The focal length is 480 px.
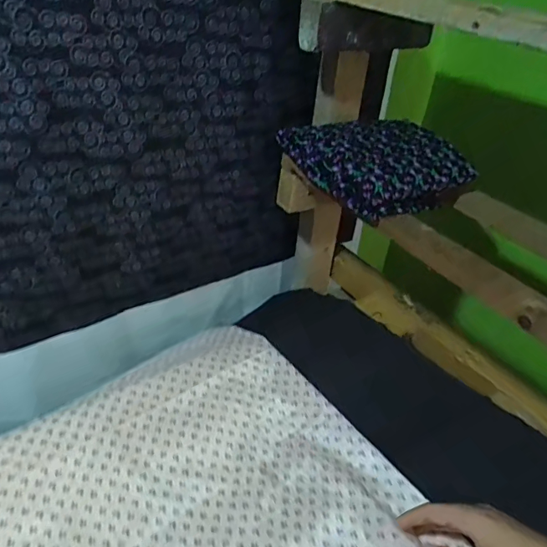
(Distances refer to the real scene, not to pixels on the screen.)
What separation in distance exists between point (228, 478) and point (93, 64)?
477 millimetres

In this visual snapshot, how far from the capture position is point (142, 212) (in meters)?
0.670

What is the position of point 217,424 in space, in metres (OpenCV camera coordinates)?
(-0.065, 0.175, 0.555)

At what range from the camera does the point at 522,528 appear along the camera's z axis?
0.378 metres

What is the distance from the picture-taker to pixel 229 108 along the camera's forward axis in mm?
670

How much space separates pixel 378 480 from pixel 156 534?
23.4 cm

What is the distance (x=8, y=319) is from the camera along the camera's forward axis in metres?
0.629

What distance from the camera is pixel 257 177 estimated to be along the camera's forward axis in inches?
29.52

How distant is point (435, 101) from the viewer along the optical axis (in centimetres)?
98.1

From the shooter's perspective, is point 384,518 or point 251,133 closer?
point 384,518

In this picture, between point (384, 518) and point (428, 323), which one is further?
point (428, 323)

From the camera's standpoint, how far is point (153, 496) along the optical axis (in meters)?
0.485

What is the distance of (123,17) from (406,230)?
1.287 ft

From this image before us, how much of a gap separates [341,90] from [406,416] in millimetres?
473

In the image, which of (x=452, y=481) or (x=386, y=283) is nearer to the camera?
(x=452, y=481)

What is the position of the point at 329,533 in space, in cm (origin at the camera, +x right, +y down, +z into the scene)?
(5.5, 25.3, 46.6)

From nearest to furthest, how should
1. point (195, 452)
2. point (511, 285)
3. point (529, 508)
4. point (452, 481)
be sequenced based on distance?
1. point (511, 285)
2. point (195, 452)
3. point (529, 508)
4. point (452, 481)

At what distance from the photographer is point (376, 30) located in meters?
0.571

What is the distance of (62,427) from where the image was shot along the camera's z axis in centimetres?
52.1

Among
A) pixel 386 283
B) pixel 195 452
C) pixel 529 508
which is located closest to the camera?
pixel 195 452

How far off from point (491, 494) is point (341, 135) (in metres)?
0.510

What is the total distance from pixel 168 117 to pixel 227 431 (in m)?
0.399

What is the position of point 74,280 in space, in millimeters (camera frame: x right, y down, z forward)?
(-273, 10, 656)
